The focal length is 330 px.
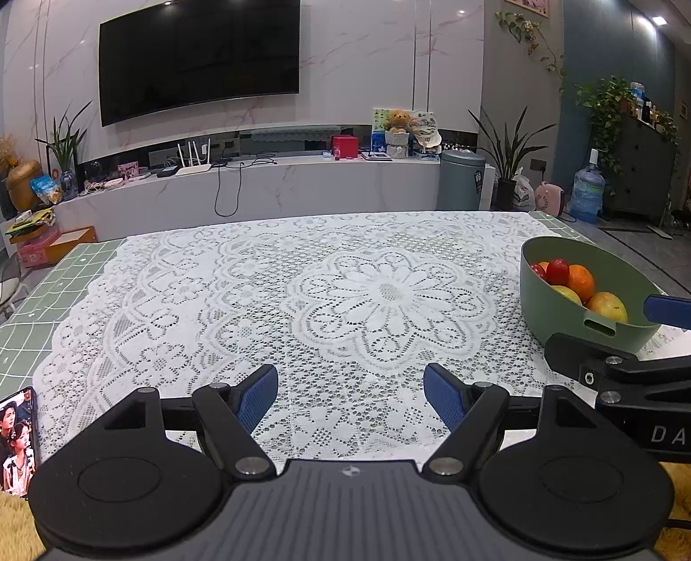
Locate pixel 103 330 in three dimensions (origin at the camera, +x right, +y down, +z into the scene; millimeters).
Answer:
(-294, 57, 318)

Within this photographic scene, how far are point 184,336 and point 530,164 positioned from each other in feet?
8.437

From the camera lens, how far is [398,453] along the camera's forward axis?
21.3cm

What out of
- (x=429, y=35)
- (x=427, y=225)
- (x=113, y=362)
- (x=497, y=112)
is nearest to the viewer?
(x=113, y=362)

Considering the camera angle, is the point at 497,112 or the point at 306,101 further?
the point at 497,112

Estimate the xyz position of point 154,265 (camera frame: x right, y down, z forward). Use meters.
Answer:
(-0.304, -0.027, 0.463)

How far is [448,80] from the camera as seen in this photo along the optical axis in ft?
5.729

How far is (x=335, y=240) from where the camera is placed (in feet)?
1.748

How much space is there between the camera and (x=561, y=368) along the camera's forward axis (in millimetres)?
125

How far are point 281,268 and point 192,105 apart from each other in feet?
5.511

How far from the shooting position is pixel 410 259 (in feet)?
1.574

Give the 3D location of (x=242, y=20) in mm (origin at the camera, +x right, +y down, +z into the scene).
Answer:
(-558, -1408, 1309)

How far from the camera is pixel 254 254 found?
48.6 centimetres

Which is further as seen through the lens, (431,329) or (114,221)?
(114,221)

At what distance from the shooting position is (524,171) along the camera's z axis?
7.034 ft

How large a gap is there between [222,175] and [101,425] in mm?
1734

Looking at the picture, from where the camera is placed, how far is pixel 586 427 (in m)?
0.066

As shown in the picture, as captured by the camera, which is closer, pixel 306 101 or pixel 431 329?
pixel 431 329

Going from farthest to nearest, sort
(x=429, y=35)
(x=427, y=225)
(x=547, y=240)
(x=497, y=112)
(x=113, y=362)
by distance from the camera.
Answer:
(x=497, y=112)
(x=429, y=35)
(x=427, y=225)
(x=547, y=240)
(x=113, y=362)

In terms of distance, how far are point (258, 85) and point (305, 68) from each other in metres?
0.286

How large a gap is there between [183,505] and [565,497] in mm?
70

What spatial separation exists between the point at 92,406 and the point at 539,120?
270.7 centimetres

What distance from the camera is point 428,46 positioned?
161.7 cm
